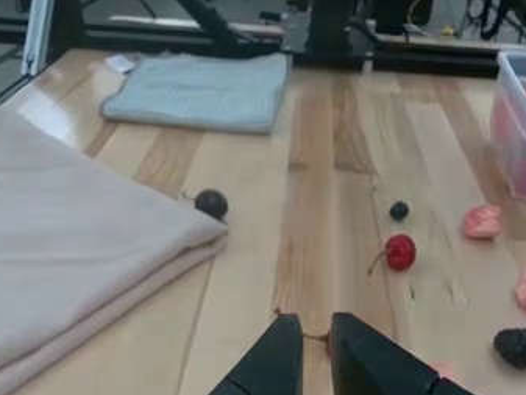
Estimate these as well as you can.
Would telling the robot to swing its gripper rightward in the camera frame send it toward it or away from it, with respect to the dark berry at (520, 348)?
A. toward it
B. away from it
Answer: A
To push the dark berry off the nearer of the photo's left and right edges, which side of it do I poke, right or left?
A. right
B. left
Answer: B
